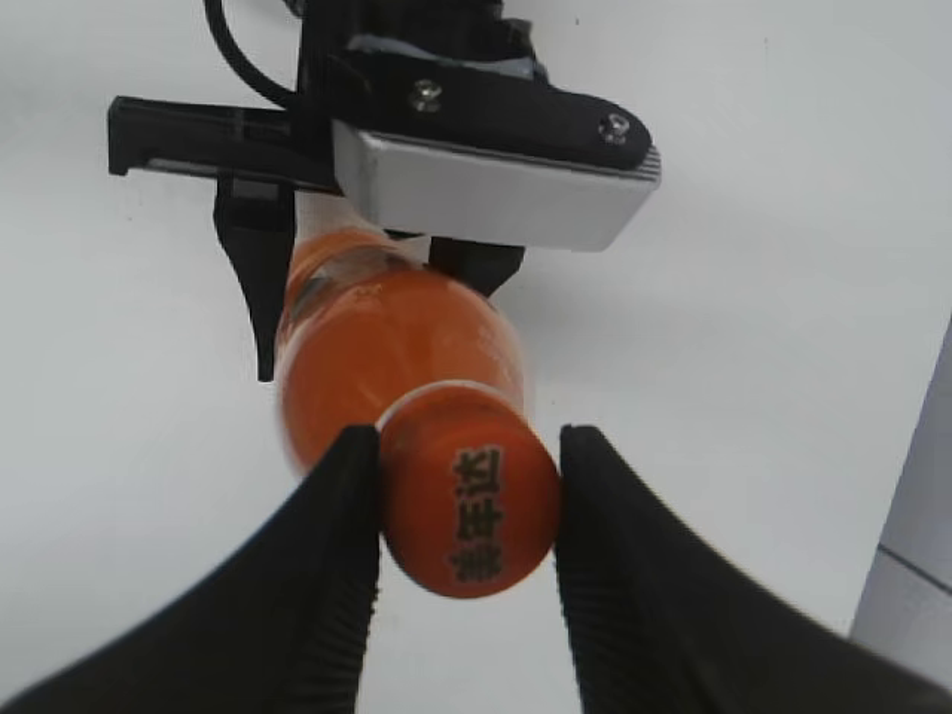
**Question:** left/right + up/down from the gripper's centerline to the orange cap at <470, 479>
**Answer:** It needs 0.000 m to the left and 0.009 m up.

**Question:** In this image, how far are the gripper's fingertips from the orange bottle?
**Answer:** About 0.012 m straight-line.

